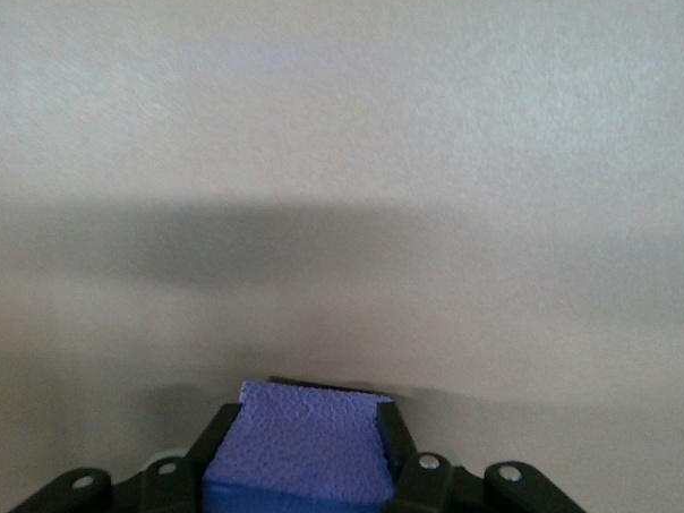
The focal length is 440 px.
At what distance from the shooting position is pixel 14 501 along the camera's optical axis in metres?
0.200

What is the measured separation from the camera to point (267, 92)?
155 mm

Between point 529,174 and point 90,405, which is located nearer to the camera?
point 529,174

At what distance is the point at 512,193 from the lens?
0.495 ft

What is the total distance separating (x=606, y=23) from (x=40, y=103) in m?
0.201

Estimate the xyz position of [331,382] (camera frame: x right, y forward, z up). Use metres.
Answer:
(-0.004, 0.171, -0.049)

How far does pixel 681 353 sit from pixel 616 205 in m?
0.058

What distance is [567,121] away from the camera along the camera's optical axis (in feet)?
0.475

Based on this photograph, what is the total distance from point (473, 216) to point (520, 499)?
0.089 metres

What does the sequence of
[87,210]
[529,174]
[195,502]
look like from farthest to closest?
[87,210], [529,174], [195,502]

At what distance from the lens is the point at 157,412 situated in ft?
0.599

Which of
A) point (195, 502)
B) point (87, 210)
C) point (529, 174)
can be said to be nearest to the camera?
point (195, 502)

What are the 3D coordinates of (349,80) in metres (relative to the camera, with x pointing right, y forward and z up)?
(0.003, 0.151, 0.060)

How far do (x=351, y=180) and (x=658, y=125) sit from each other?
0.333 feet

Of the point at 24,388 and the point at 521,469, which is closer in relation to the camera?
the point at 521,469

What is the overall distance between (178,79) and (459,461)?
17.8 centimetres

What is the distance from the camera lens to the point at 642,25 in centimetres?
13.8

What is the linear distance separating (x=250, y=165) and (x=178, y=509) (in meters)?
0.111

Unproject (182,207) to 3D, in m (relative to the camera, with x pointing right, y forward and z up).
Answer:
(-0.060, 0.166, 0.019)

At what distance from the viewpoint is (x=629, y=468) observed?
0.162 m

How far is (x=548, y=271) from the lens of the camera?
0.154m

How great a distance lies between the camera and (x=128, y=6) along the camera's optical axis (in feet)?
0.510
